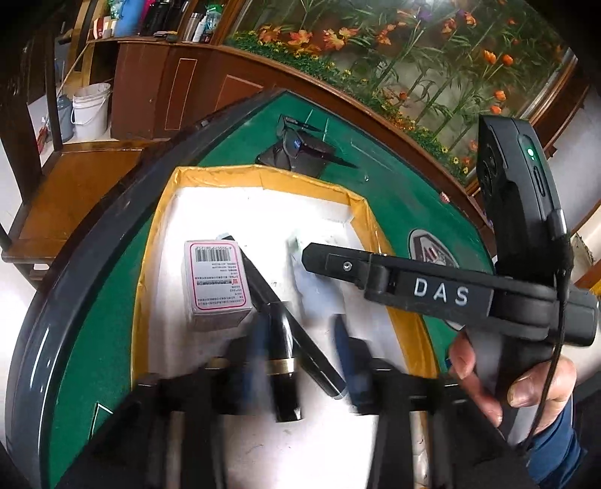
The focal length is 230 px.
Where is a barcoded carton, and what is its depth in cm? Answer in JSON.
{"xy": [216, 286], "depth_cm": 12.1}
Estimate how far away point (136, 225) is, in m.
0.142
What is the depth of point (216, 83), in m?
0.941
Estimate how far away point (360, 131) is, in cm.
54.6
